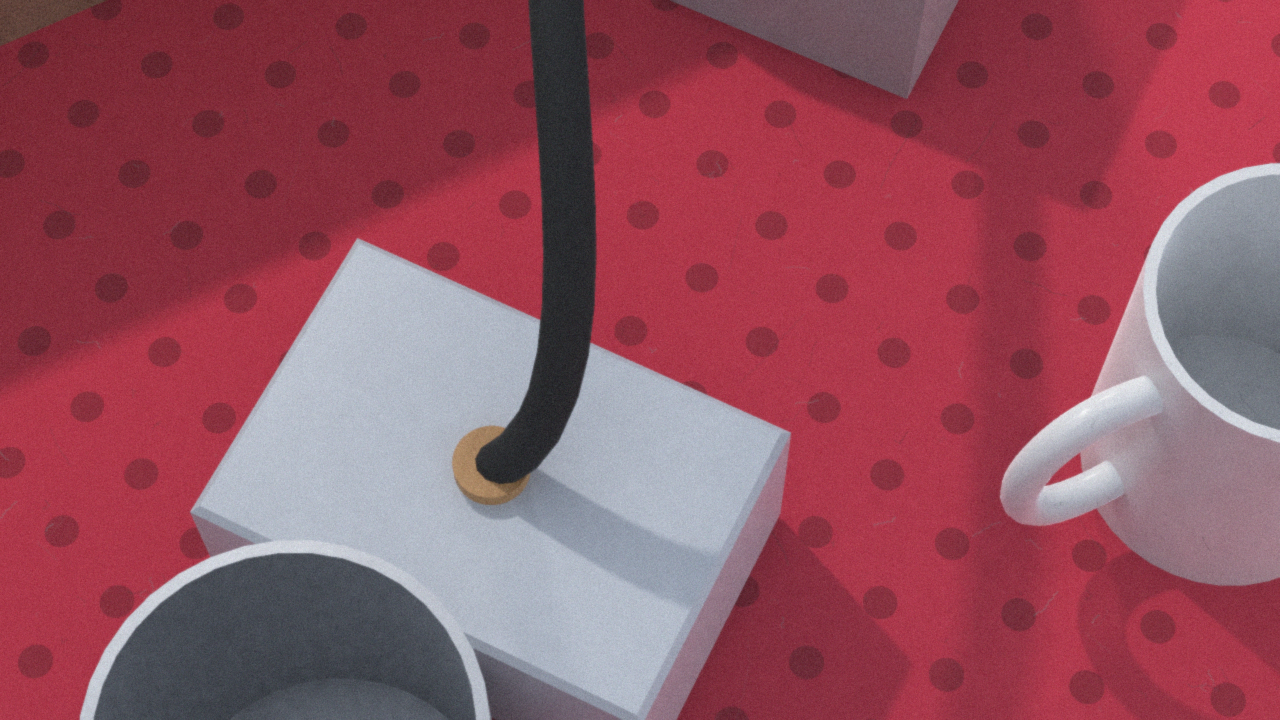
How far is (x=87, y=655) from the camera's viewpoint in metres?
0.657

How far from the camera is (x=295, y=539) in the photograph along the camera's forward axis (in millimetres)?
607

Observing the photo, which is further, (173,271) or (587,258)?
(173,271)

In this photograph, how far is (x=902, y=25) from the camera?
694mm

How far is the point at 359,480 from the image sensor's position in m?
0.614

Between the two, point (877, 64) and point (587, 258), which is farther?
point (877, 64)

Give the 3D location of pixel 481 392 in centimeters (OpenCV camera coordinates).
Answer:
(-4.0, 0.8, 62.4)

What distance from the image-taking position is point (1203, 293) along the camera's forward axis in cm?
66.6

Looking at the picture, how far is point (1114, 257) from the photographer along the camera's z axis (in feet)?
2.316

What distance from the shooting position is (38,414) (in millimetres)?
686

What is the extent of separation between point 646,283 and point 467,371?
0.303ft

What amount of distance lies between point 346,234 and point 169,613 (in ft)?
0.562

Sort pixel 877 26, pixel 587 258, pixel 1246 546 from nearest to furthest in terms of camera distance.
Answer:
pixel 587 258
pixel 1246 546
pixel 877 26

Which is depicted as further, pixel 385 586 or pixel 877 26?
pixel 877 26

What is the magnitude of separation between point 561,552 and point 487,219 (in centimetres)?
13.9

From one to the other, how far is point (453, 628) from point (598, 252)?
6.99 inches

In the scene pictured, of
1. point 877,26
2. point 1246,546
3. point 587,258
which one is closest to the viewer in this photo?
point 587,258

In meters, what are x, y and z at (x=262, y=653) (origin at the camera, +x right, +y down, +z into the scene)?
(-0.094, 0.073, 0.621)

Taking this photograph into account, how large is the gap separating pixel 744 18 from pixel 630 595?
0.672ft

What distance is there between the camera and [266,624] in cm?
60.5

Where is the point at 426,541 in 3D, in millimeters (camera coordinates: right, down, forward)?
(-52, 44, 607)

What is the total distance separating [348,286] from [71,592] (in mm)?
115

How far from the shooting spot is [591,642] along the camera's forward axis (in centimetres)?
59.6
